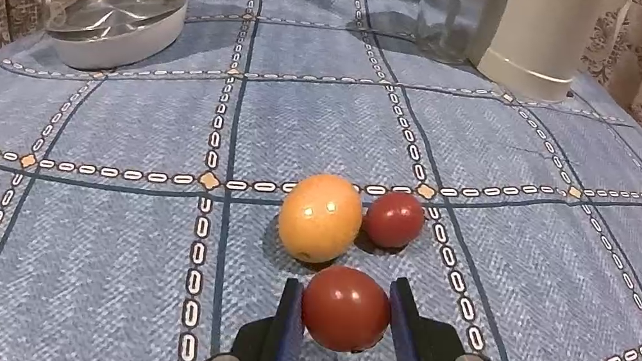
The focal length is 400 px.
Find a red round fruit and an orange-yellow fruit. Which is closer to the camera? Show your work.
Red round fruit: pixel (345, 311), depth ≈ 11.1 cm
Orange-yellow fruit: pixel (320, 215), depth ≈ 17.3 cm
Comparison: 11.1 < 17.3
Closer: red round fruit
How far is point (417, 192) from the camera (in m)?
0.236
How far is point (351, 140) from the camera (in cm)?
25.5
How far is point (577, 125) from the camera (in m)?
0.340
